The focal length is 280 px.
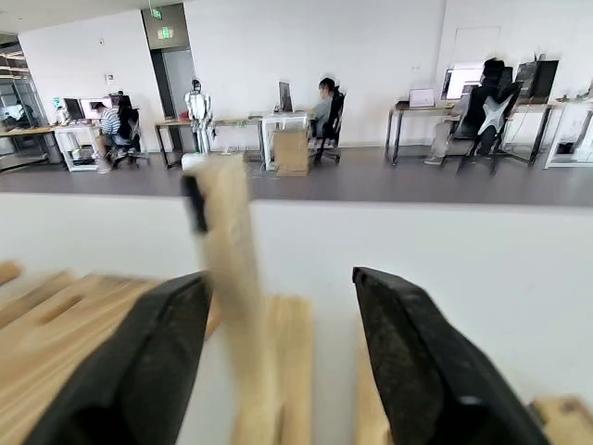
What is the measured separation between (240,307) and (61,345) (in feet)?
0.59

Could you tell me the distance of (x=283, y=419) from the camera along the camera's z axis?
0.14 m

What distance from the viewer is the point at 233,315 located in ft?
0.32

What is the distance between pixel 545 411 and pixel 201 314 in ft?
0.54

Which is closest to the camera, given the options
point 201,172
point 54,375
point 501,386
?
point 501,386

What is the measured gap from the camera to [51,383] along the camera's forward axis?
166 millimetres

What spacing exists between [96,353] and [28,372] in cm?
18.3

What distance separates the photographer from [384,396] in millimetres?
74

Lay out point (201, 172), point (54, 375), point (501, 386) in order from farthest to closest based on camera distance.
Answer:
point (54, 375), point (201, 172), point (501, 386)

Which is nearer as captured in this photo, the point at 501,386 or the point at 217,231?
the point at 501,386

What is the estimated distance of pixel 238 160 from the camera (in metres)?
0.09

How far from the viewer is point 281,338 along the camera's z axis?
18.8 centimetres

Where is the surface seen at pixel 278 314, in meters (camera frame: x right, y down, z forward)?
(-0.010, 0.051, 0.208)

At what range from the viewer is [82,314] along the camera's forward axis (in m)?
0.22

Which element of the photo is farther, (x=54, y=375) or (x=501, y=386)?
(x=54, y=375)

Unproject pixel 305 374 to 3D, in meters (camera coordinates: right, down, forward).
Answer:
(0.008, 0.073, 0.162)

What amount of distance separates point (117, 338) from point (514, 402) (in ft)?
0.26

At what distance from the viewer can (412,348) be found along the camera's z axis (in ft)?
0.20

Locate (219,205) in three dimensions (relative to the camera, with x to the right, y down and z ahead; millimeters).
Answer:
(-21, -12, 81)

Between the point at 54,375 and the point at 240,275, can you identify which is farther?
the point at 54,375

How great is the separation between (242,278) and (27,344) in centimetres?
20.9

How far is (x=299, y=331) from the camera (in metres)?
0.19

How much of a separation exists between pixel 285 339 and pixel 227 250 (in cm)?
11.8
